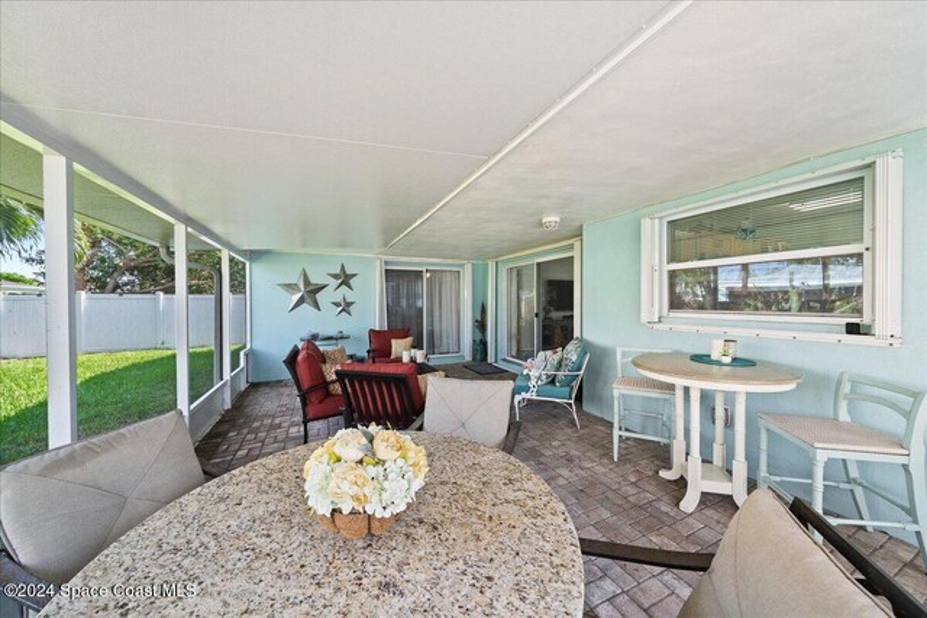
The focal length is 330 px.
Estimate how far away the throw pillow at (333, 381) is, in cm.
365.9
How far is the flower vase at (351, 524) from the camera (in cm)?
91.4
